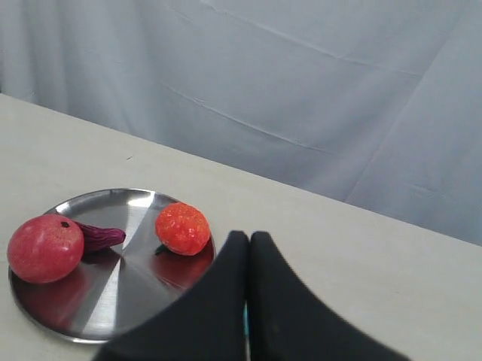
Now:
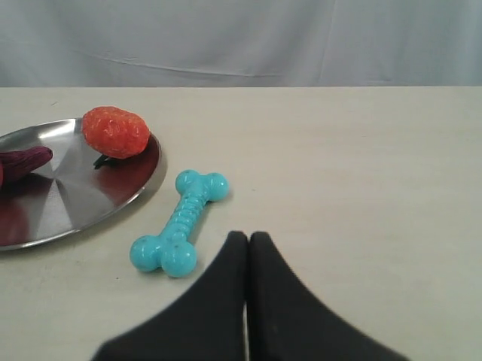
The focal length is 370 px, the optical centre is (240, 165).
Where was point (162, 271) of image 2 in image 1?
out of view
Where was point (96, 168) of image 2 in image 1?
[158, 253]
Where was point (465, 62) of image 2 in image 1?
out of view
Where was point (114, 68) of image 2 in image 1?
[181, 104]
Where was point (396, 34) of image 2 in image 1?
[452, 154]
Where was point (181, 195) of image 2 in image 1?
hidden
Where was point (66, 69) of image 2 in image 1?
[140, 93]
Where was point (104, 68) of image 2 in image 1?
[173, 102]
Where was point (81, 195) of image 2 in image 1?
[142, 287]
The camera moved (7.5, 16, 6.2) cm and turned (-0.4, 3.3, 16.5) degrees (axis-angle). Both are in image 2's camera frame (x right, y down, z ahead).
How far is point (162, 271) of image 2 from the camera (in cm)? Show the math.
Same point in image 1: out of view, so can't triangulate
Estimated depth ≈ 33.9 cm
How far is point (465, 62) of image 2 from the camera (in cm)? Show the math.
Same point in image 1: out of view, so can't triangulate
Estimated depth ≈ 104.2 cm
